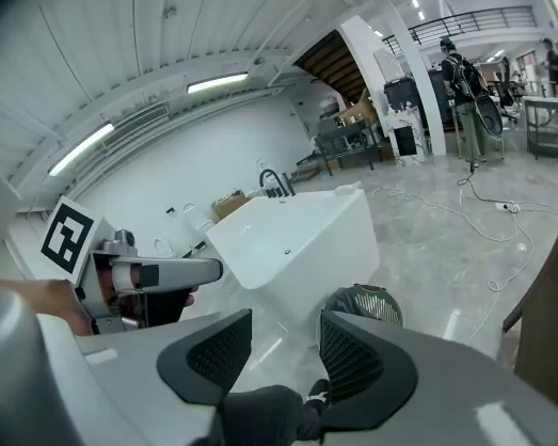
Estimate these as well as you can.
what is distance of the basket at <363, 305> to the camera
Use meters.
The depth is 0.622 meters.
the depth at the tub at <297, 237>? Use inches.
Roughly 53.6 inches.
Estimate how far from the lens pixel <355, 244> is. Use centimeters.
About 77.6 centimeters.
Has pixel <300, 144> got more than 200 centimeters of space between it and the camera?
yes
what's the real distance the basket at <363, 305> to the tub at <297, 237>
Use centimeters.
~81.3 centimeters
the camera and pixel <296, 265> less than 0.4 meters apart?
no
